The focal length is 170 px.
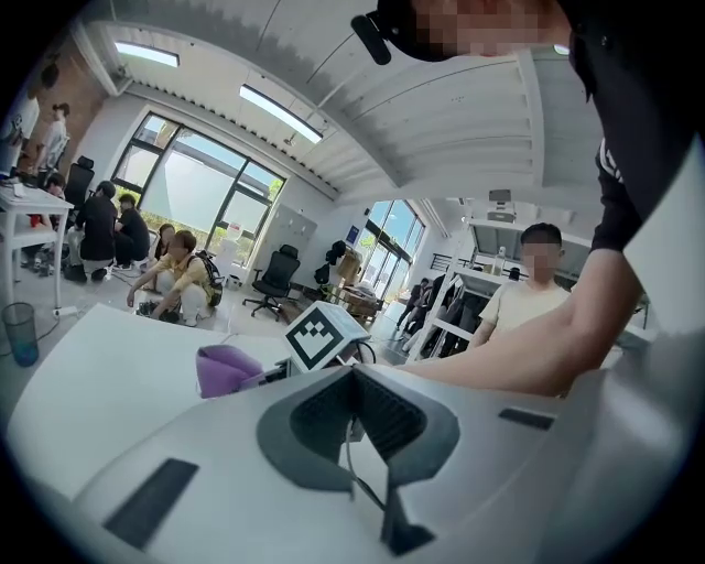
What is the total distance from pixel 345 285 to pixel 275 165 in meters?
3.217

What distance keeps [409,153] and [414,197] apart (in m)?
0.672

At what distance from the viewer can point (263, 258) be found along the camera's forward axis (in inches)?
109.68

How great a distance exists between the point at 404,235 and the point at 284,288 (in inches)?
166.65

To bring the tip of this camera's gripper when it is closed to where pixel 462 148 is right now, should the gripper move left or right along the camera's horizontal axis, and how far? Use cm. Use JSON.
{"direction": "right", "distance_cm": 124.7}

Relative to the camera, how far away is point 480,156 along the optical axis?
1317 mm

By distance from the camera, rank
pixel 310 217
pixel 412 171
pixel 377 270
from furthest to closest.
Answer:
pixel 377 270 > pixel 310 217 > pixel 412 171

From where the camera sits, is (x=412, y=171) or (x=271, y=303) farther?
(x=271, y=303)

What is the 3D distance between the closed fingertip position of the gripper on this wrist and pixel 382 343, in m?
2.682

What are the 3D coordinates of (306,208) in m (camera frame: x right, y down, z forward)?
(-0.968, -1.638, 3.435)

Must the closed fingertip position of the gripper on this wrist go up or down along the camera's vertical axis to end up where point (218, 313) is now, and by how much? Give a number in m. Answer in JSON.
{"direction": "down", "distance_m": 0.333}

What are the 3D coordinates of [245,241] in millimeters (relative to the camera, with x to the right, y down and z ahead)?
(-2213, -860, 3101)

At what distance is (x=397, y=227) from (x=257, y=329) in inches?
185.38

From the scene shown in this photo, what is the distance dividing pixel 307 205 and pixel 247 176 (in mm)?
1424

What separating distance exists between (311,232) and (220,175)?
7.232 feet

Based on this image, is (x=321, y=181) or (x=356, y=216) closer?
(x=321, y=181)

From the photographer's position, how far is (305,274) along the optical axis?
379.8 centimetres

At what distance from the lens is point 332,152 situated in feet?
7.875

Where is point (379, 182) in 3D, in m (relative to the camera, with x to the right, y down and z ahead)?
(0.532, -1.851, 2.766)

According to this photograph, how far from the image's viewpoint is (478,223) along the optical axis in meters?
1.098

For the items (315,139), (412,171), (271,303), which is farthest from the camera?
(271,303)

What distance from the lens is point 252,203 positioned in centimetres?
297.7

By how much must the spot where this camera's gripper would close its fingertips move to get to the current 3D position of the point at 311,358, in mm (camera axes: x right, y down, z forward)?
(-49, 27, 54)

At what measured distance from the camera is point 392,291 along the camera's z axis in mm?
5166

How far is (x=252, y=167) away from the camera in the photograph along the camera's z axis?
2719 mm

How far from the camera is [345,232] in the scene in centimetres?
417.1

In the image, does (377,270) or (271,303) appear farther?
(377,270)
